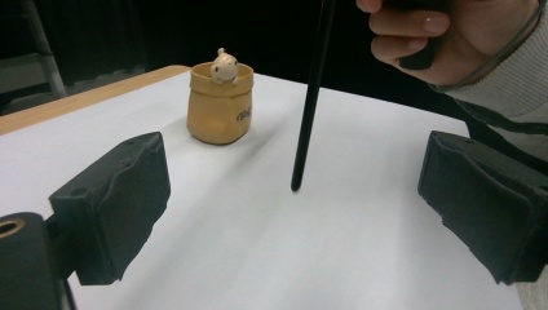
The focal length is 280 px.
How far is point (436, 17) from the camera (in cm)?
18.3
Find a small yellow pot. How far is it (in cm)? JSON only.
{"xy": [220, 102], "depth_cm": 30.4}
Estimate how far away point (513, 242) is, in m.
0.065
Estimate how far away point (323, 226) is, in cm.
23.5
